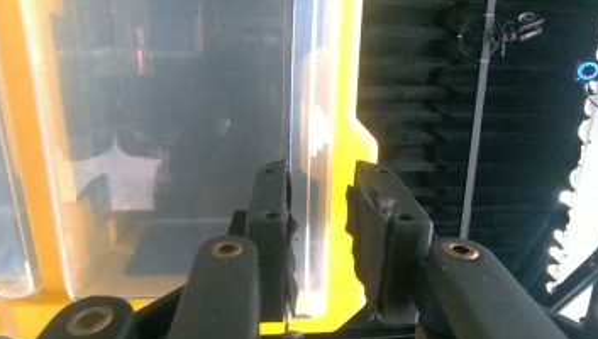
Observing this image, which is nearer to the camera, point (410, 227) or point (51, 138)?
point (410, 227)

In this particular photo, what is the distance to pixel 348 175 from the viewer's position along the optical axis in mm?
96

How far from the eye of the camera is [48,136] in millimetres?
111

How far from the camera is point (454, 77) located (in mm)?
2013

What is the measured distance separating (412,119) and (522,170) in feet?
2.445

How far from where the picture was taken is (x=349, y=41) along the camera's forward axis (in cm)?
8.8

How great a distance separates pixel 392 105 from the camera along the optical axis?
2027 millimetres

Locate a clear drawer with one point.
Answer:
(183, 131)

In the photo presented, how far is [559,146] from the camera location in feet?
7.108

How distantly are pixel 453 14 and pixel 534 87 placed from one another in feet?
2.065

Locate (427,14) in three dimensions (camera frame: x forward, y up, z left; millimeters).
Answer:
(1944, 809, -670)

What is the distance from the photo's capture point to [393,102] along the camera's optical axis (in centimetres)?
202.1

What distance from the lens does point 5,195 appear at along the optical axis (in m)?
0.110

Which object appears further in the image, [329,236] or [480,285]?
[329,236]

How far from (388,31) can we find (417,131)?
561 millimetres

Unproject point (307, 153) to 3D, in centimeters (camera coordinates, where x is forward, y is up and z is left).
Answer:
(9.5, 0.4, -0.2)

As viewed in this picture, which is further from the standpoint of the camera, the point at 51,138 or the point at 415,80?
the point at 415,80

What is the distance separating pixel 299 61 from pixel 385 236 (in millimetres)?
45
